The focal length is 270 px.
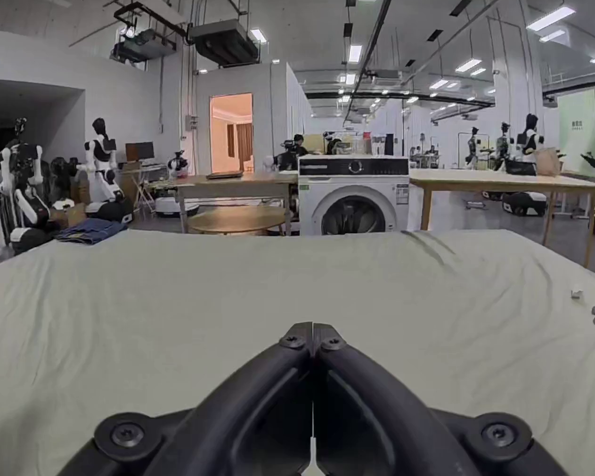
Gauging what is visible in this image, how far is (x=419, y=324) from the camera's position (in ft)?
1.440

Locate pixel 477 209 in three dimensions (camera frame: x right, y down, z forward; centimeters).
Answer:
(292.3, -39.0, 368.4)

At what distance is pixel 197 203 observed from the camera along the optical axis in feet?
13.104

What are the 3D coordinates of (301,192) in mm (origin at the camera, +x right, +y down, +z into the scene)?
(19, -238, 1374)

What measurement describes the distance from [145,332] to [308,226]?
1.092m

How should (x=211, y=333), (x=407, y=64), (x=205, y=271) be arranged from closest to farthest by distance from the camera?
(x=211, y=333) < (x=205, y=271) < (x=407, y=64)

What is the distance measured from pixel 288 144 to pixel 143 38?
4.337m

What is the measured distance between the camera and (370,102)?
7.121 metres

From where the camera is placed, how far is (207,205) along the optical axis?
422.6 centimetres

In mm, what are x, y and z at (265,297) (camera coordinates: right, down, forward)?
(-70, 129, 574)

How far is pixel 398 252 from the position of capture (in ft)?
2.503

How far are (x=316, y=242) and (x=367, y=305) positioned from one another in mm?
421

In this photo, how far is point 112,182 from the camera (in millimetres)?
3221

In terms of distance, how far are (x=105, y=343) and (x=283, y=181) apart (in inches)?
48.07

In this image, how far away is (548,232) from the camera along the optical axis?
1.801 meters

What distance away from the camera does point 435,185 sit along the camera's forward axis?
1.265 m

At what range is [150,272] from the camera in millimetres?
680

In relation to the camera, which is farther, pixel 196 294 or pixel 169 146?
pixel 169 146

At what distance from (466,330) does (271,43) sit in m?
9.610

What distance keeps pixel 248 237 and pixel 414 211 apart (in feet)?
3.078

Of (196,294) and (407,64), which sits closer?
(196,294)

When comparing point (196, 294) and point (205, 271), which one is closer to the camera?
point (196, 294)

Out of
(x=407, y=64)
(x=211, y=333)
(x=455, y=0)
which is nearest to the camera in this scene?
(x=211, y=333)
